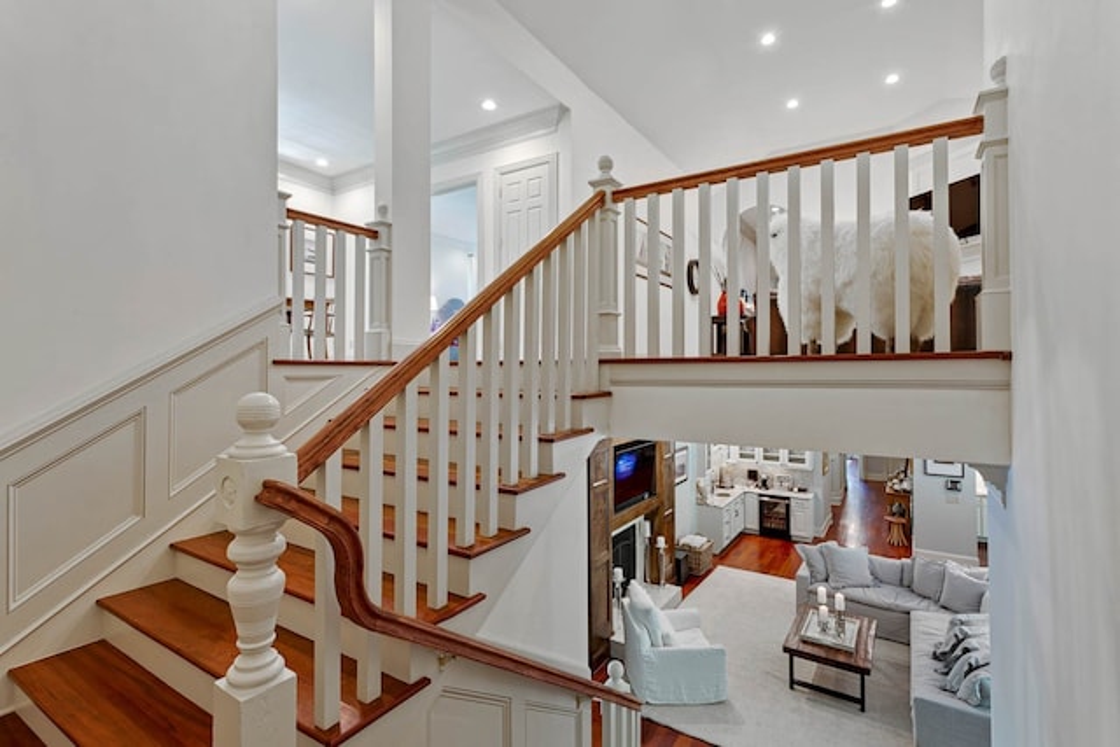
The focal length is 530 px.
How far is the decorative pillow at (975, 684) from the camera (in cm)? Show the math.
Opposite edges: (986, 666), (986, 708)
Physical span ~ 28.3 cm
Span in the image = 708 - 666 = 42 px
Depth = focal length * physical span / span in the image = 530 * 28.3 / 42 = 357.1 cm
